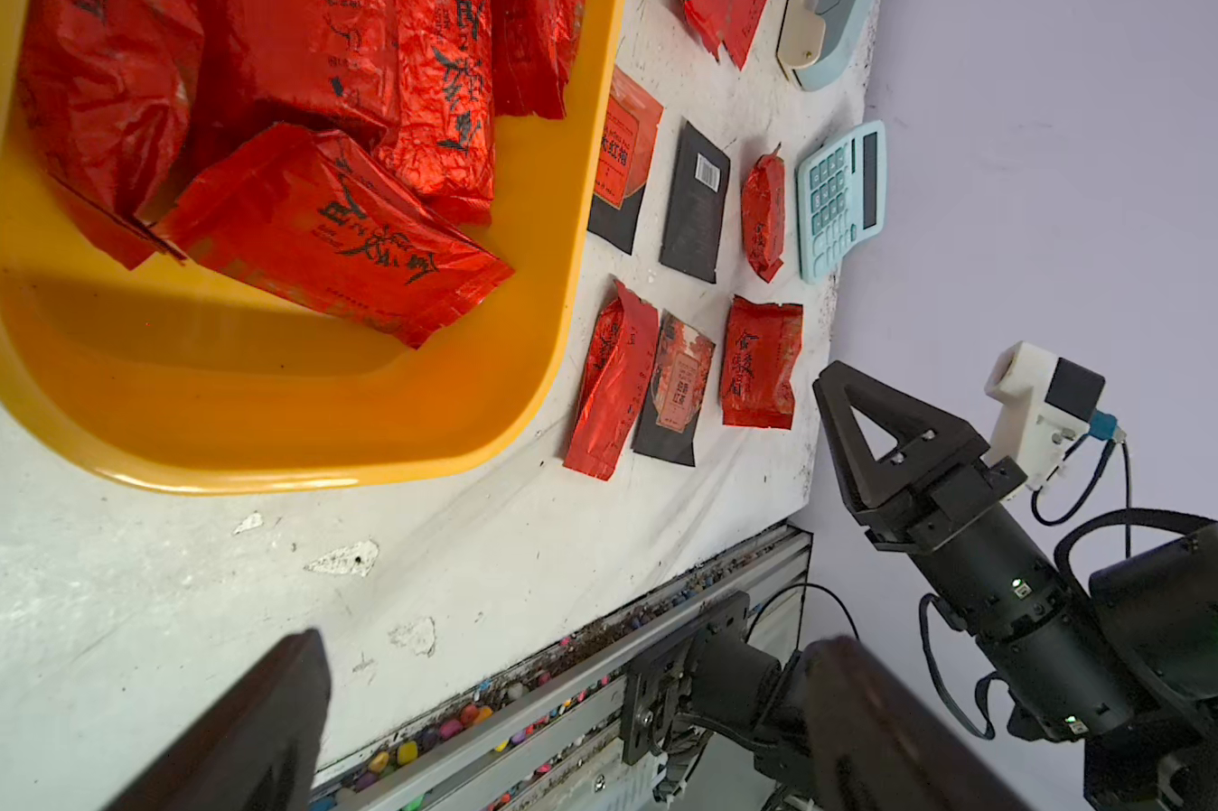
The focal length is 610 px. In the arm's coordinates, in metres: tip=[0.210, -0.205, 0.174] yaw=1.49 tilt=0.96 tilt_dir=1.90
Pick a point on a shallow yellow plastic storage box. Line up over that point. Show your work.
Shallow yellow plastic storage box: at (178, 380)
Spot straight below the gripper: (178, 457)
Offset right in the picture ~ -0.001 m
Offset up in the picture ~ 0.025 m
Picture right, in the arm's axes = (cos(yaw), sin(yaw)) = (cos(1.49), sin(1.49)) = (0.081, 0.997)
Picture up, in the arm's axes = (-sin(yaw), cos(yaw)) = (-0.997, 0.081)
Move = offset right * picture right + offset up * picture up = -0.001 * (0.081, 0.997) + 0.025 * (-0.997, 0.081) = (-0.025, 0.001) m
Target = tip + move = (0.210, -0.205) + (-0.025, 0.001) = (0.185, -0.204) m
Length of the move = sqrt((-0.025)**2 + 0.001**2) = 0.025 m
Lined up before moving (within 0.02 m)? 0.025 >= 0.02, so no
